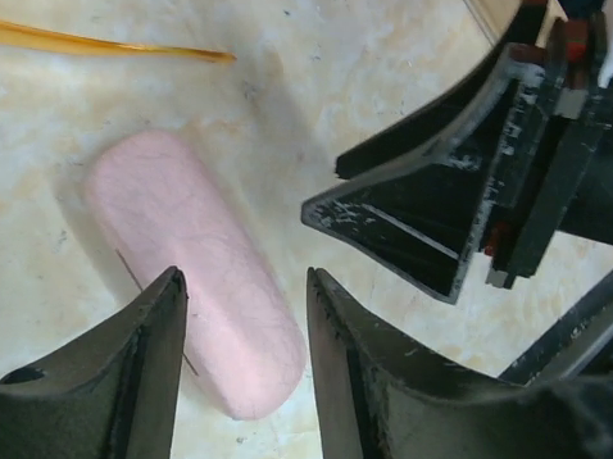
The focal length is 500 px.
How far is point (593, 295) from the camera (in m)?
0.449
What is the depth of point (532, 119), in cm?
15.3
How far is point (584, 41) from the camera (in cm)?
16.1
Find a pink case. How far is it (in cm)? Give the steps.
Pixel: (158, 207)
Edges: (119, 144), (282, 402)
Size in the image = sqrt((282 - 119)^2 + (402 - 144)^2) = 305 px
True size ≈ 15.4 cm
Distance = focal length * true size / size in the image = 500 * 15.4 / 305 = 25.2 cm
